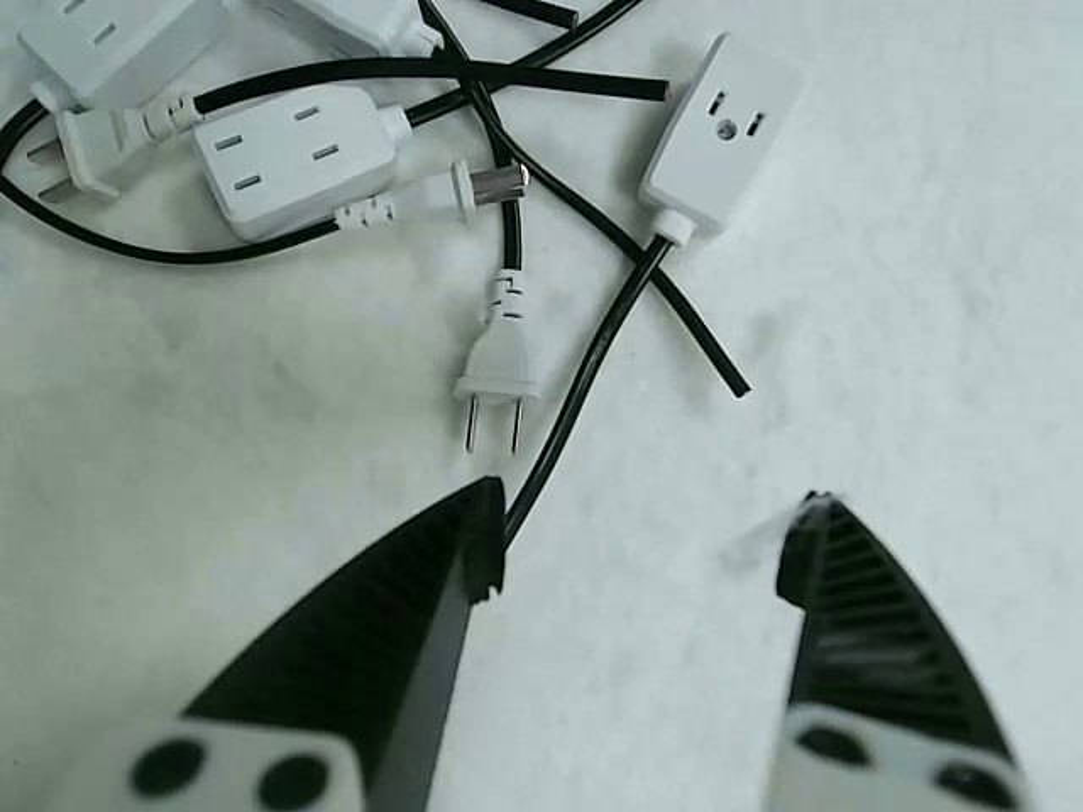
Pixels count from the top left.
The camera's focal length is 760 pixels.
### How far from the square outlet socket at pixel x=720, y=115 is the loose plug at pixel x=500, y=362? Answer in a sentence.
It's about 3.5 in.

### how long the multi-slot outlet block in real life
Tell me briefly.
Around 2.1 in long.

